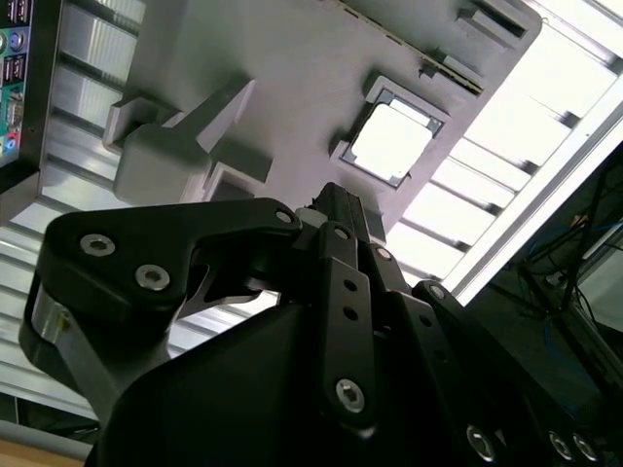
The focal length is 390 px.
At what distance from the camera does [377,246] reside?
0.435ft

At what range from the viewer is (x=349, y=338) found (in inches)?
3.04

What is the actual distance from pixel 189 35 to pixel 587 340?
1180 millimetres

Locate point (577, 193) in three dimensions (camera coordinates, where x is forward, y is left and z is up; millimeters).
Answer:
(1160, -813, 114)

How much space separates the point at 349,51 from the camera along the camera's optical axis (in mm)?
241

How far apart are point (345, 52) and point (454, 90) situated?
0.071 m

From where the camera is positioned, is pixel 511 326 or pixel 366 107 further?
pixel 511 326

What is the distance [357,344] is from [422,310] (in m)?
0.030

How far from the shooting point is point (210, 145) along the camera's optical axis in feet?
0.652

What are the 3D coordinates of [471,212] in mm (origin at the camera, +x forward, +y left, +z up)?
(306, -128, 14)

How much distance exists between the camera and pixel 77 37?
248mm

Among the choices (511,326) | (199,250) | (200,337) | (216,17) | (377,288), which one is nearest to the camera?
(199,250)

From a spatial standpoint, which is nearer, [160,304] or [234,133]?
[160,304]

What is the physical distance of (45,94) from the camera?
251 mm

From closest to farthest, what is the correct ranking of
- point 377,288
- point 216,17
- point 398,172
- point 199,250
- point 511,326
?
point 199,250 < point 377,288 < point 216,17 < point 398,172 < point 511,326

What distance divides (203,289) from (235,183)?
0.572 feet

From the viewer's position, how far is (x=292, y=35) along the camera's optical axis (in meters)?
0.238

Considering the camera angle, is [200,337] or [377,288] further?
[200,337]

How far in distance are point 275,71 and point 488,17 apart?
0.416 feet

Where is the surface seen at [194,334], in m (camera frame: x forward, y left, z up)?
(0.389, 0.117, -0.105)

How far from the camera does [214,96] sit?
0.196 meters

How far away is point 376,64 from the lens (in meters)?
0.245
